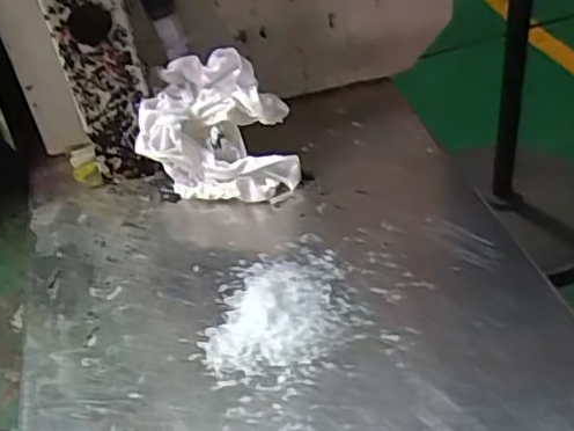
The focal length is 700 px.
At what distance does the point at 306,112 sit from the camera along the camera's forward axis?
43.7 cm

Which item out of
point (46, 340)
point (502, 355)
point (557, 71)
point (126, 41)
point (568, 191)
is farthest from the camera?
point (557, 71)

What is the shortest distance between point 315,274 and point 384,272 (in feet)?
0.107

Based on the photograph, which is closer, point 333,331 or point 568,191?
point 333,331

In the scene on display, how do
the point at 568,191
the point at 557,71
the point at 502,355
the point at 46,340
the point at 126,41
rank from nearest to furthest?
1. the point at 502,355
2. the point at 46,340
3. the point at 126,41
4. the point at 568,191
5. the point at 557,71

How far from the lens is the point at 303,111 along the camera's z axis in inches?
17.22

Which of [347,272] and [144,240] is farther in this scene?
[144,240]

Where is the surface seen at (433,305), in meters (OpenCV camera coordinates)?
(0.065, 0.040, 0.312)

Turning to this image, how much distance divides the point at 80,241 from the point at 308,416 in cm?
16.4

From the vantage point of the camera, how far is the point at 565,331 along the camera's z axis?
29.5 centimetres

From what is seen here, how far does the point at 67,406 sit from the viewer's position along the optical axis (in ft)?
0.957

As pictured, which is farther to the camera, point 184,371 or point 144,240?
point 144,240

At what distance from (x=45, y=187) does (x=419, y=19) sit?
0.814 feet

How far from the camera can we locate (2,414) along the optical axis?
324mm

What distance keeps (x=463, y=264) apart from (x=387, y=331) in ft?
0.180

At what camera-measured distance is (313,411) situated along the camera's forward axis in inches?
10.91

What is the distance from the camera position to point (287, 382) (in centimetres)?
28.8

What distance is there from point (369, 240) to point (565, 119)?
4.581 feet

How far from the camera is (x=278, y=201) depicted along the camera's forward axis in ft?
1.225

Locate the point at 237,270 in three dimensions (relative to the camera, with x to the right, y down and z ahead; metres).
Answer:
(-0.024, 0.027, 0.339)

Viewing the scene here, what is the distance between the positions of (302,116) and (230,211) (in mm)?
86

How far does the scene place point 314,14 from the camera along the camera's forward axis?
0.416 meters

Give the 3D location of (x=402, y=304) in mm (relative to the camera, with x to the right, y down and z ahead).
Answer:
(52, 40, 316)
